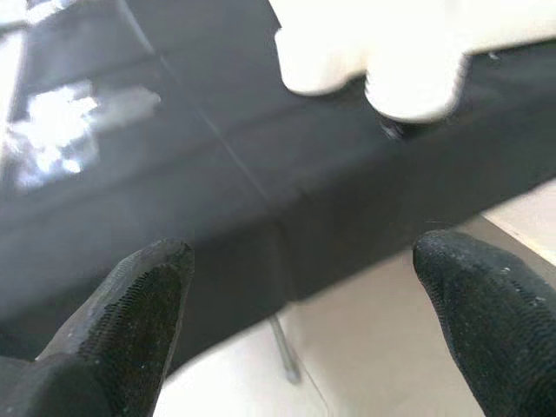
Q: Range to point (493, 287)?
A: Roughly 7.0 centimeters.
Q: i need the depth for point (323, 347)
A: Roughly 91.0 centimeters.
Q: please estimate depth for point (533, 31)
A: Roughly 25.6 centimeters.
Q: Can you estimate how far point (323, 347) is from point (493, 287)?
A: Roughly 90.6 centimeters.
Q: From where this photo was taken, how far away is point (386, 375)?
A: Roughly 84.8 centimeters.
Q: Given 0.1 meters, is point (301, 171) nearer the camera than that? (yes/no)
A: No.
